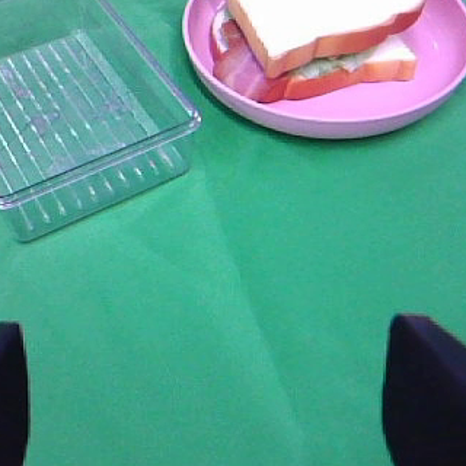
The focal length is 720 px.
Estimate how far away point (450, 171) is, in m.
0.471
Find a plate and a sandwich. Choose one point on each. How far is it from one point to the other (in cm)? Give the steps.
Plate: at (443, 37), depth: about 53.8 cm
Sandwich: at (313, 16), depth: about 49.1 cm
Difference across the image: about 10.4 cm
Depth difference = 53.8 - 49.1 = 4.7 cm
Total distance = sqrt(difference across the image^2 + depth difference^2) = sqrt(10.4^2 + 4.7^2) = 11.4 cm
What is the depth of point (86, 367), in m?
0.384
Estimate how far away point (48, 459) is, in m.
0.353
